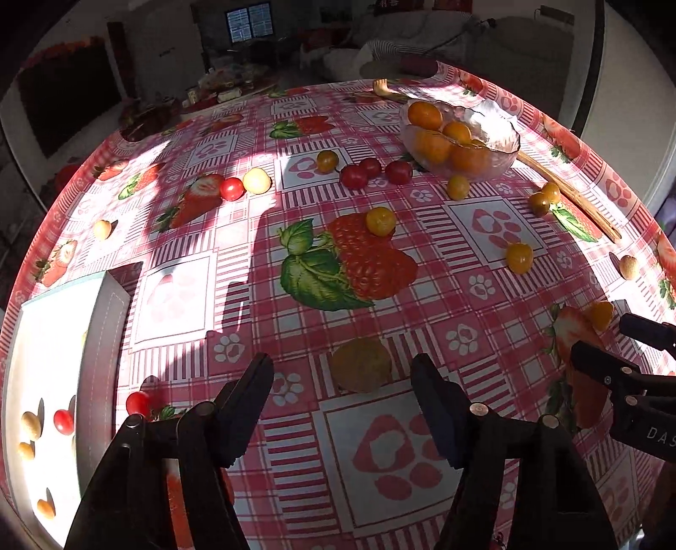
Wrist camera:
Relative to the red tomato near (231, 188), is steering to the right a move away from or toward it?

away from

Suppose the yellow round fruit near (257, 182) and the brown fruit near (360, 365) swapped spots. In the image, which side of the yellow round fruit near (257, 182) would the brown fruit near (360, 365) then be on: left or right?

left

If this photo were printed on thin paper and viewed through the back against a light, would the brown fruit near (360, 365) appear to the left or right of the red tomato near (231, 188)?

left

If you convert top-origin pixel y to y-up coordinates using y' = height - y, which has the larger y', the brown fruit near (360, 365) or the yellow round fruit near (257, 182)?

the yellow round fruit

